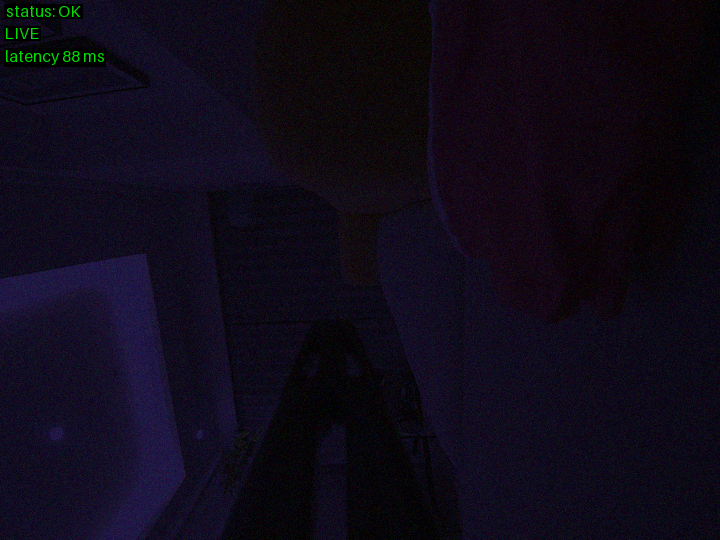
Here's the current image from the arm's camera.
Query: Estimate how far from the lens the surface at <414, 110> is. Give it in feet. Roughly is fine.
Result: roughly 2 feet
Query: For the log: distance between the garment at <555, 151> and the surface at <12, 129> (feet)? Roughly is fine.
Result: roughly 8 feet
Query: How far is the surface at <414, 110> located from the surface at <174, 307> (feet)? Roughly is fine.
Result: roughly 12 feet
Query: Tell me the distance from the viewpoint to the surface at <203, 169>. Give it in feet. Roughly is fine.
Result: roughly 8 feet
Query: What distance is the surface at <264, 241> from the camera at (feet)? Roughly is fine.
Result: roughly 13 feet
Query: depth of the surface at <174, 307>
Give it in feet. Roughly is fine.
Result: roughly 12 feet
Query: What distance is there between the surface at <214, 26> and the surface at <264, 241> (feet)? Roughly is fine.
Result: roughly 11 feet
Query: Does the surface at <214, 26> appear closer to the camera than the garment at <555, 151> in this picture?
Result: no
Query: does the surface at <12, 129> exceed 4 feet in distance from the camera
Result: yes
